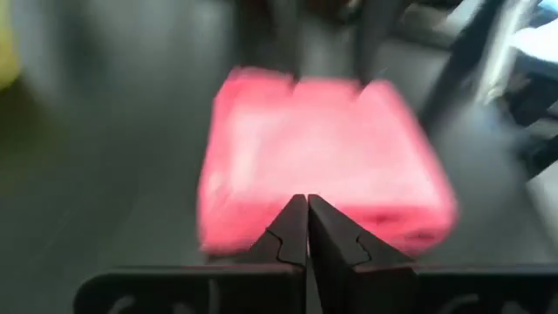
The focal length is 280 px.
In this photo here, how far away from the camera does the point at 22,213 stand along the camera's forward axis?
0.479ft

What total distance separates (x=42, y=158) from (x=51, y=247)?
2.54 inches

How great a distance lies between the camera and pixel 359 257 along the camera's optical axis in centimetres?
6.0

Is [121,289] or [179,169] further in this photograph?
[179,169]

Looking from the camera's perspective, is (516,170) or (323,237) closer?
(323,237)

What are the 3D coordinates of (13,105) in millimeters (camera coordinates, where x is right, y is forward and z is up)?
(-187, 196, 38)

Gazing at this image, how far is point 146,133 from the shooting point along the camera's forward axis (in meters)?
0.198

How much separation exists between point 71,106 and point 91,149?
0.050 metres

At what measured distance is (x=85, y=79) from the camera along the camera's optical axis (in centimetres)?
22.7

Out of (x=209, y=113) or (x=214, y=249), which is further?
(x=209, y=113)

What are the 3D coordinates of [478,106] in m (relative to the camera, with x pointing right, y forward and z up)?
(0.209, 0.297, 0.056)

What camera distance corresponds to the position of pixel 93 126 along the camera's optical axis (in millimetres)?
194

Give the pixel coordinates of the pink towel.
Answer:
(323, 148)

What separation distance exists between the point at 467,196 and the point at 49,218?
26.4cm

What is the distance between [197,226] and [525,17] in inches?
17.59

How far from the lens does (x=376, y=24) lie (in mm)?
142

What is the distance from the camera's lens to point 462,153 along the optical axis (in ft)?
0.783

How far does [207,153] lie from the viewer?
0.194 meters
